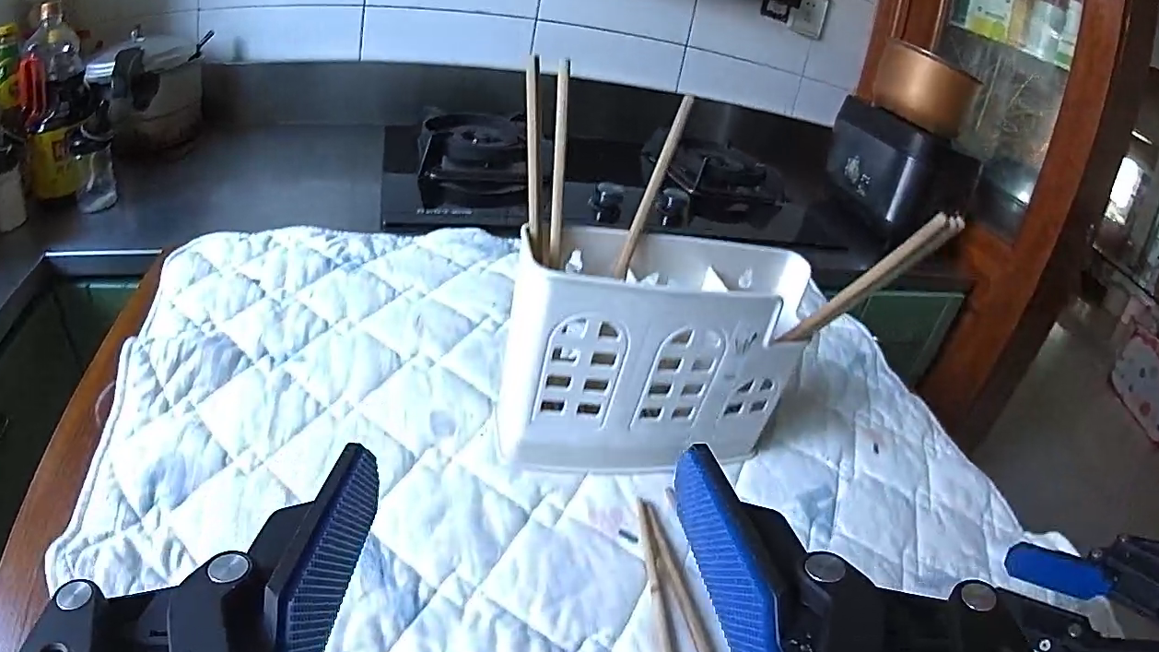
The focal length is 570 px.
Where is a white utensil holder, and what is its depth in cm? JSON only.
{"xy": [620, 375], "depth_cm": 32.2}
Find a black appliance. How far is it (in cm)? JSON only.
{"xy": [891, 171], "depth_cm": 87.4}
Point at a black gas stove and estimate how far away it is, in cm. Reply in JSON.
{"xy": [456, 168], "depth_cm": 81.6}
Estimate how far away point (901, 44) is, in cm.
81.9
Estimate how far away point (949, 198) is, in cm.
84.7
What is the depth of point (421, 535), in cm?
30.4
